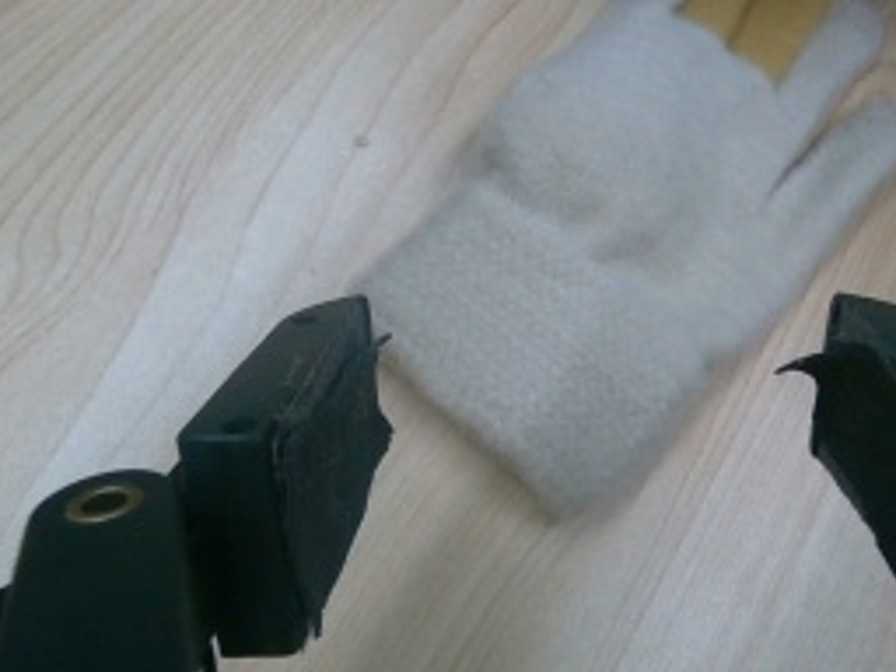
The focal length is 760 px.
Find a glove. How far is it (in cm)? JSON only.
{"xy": [638, 222], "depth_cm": 19.1}
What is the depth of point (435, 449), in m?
0.17
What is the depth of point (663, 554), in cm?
17.5
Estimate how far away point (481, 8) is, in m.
0.23
